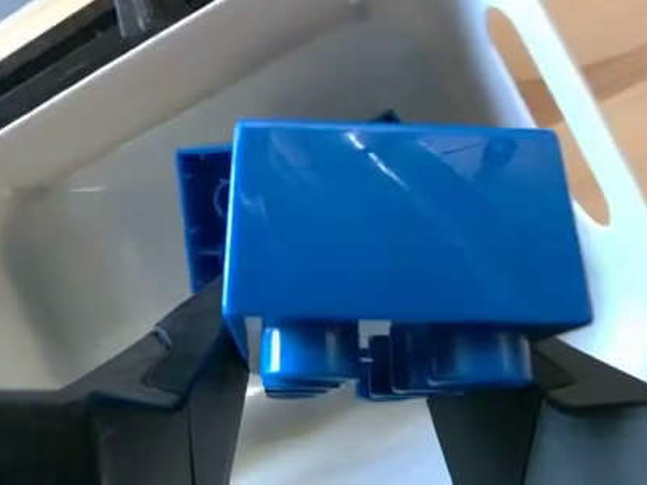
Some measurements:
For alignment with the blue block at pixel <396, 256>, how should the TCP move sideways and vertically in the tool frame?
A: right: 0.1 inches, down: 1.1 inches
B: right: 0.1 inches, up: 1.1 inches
B: right: 0.1 inches, up: 1.1 inches

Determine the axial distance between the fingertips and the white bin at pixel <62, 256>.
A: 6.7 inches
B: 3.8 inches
B: 3.8 inches

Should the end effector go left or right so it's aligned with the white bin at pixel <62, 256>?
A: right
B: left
B: left

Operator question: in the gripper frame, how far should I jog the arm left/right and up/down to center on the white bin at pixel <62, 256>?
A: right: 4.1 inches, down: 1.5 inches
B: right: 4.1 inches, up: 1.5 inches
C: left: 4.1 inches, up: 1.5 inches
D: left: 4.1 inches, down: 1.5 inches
D: left: 4.1 inches, down: 1.5 inches

